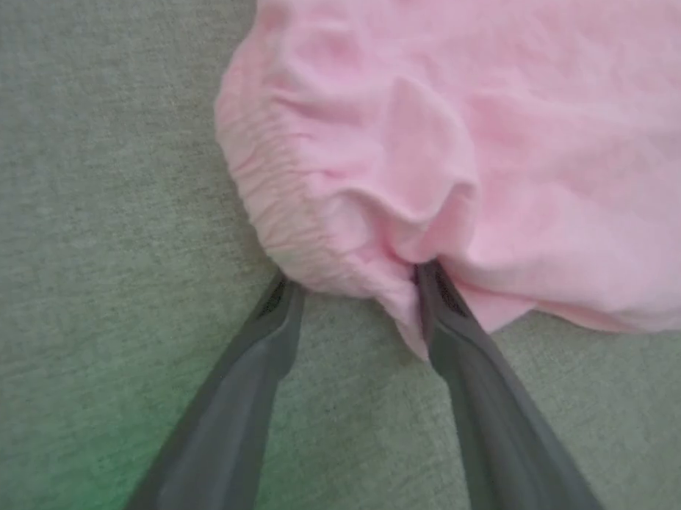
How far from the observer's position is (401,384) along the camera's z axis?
0.102 m

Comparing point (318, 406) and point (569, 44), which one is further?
point (569, 44)

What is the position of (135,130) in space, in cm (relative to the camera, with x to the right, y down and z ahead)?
(-5.6, -3.4, 9.7)

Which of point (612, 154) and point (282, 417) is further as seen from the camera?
point (612, 154)

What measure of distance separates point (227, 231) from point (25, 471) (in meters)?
0.068

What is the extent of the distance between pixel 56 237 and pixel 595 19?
20.9 centimetres

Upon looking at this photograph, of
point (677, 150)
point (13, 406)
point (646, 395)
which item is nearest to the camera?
point (13, 406)

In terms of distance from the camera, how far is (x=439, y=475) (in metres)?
0.100

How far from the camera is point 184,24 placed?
0.110 m

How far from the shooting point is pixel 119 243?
0.090 meters

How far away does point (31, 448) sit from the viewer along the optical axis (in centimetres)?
7.6

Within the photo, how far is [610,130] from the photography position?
13.5 centimetres

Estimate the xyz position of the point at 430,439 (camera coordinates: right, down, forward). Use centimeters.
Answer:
(2.5, 5.2, 10.1)

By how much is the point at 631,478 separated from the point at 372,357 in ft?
0.352

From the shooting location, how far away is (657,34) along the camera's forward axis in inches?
5.99

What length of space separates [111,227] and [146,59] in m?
0.053

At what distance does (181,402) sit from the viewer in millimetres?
86
